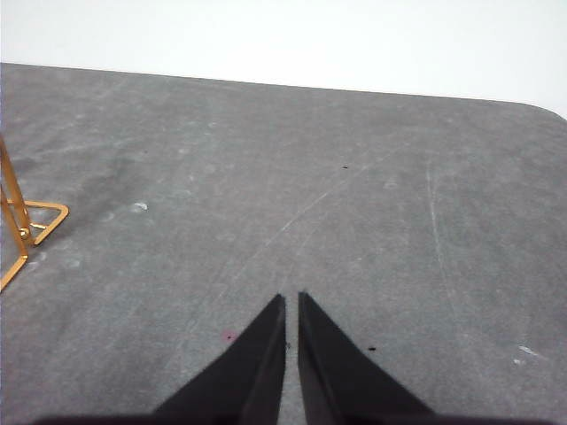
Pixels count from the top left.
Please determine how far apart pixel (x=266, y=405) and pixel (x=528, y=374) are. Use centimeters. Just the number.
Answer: 22.5
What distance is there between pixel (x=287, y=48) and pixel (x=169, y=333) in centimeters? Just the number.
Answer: 53.5
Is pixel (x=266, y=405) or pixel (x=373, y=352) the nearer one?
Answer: pixel (x=266, y=405)
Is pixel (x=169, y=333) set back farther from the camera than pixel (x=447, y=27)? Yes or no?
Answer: No.
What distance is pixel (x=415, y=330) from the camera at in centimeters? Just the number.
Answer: 26.6
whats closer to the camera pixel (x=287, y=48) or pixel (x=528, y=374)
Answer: pixel (x=528, y=374)
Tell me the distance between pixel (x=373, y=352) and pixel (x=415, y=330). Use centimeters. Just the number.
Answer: 3.6
